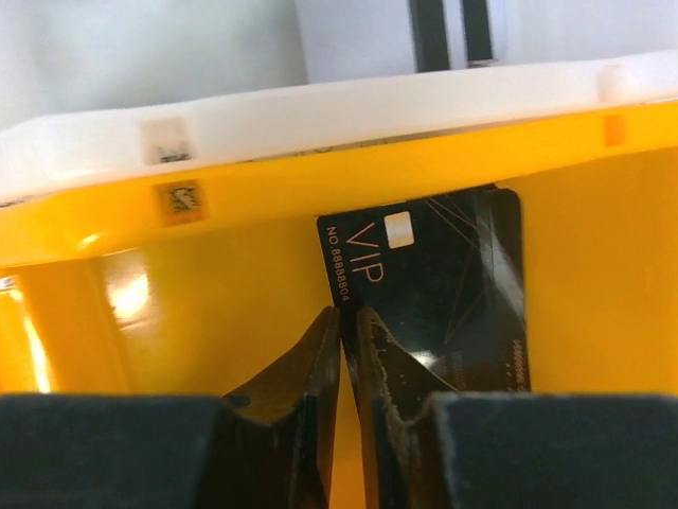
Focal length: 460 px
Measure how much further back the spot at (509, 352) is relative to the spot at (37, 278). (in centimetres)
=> 7.7 cm
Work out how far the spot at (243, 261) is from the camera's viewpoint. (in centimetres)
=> 15.2 cm
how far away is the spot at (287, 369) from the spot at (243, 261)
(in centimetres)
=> 6.7 cm
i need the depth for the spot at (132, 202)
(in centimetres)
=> 7.1 cm
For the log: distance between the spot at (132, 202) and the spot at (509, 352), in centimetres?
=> 15.3 cm
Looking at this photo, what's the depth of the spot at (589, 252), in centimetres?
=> 13.9 cm
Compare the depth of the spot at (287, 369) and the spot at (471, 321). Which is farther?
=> the spot at (471, 321)
